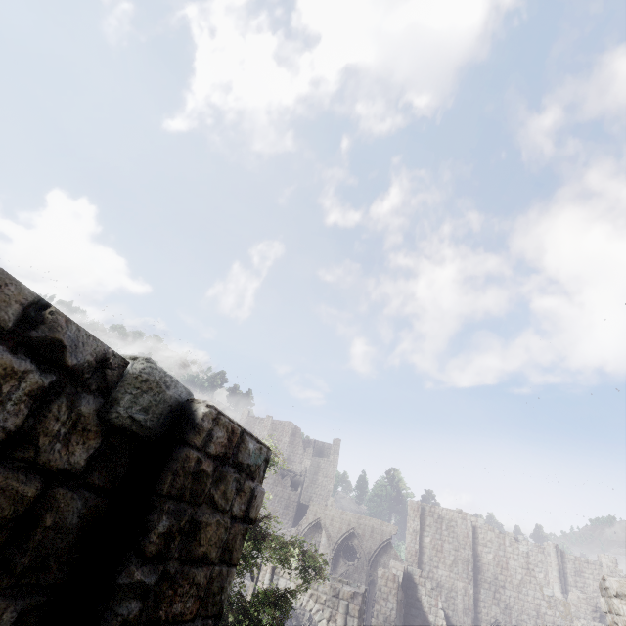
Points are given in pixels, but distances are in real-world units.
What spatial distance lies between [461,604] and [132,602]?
131 feet

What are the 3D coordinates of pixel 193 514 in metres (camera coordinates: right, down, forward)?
(-0.88, 1.47, 2.29)

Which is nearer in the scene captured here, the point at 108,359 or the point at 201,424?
the point at 108,359

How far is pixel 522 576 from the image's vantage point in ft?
95.1

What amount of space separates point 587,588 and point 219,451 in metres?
51.5

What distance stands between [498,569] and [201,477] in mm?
40408

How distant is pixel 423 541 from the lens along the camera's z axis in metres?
32.9

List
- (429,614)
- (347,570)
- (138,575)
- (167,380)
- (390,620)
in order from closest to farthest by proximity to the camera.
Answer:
(138,575), (167,380), (390,620), (429,614), (347,570)

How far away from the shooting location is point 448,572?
3080 centimetres

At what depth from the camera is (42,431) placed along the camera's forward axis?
1.68 meters

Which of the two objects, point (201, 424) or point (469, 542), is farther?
point (469, 542)

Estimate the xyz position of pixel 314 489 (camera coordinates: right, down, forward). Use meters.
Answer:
(0.26, 31.36, 55.59)

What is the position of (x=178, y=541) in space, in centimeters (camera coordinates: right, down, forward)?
(-93, 158, 216)

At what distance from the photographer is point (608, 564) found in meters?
33.7

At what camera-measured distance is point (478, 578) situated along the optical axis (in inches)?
1176

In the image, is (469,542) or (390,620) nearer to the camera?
(390,620)

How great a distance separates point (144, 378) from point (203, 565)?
1.54 meters

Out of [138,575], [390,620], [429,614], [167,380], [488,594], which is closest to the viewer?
[138,575]

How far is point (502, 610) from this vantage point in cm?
2812

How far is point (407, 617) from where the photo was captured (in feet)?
74.8

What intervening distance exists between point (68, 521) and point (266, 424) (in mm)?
63892

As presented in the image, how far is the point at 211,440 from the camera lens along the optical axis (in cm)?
247

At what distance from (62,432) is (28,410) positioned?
0.23 meters
